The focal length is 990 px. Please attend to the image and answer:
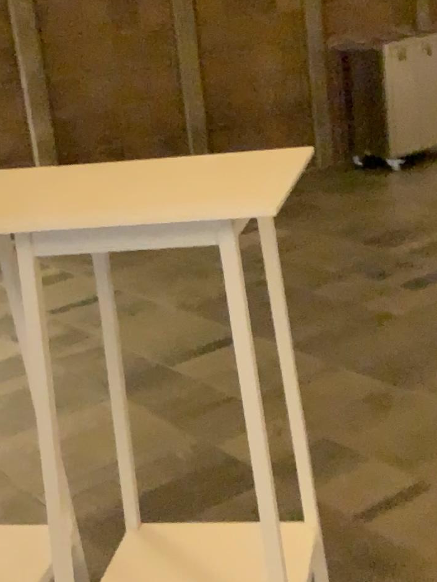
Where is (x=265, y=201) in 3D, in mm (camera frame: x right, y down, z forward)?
(87, -166, 1824)

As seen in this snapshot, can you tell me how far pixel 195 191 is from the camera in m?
1.85

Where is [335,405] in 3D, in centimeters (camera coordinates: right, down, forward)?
(43, 42, 370)

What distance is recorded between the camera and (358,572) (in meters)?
2.65

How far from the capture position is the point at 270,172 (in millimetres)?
1895

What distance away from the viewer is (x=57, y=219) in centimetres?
178

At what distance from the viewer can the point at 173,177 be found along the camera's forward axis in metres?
1.94

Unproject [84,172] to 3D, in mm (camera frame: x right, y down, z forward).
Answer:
(-284, -251, 2115)

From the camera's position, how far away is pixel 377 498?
3009 mm

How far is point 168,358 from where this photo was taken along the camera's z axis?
4357 millimetres

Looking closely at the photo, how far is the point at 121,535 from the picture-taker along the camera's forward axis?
2729 mm

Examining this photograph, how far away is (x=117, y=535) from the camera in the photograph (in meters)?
2.88
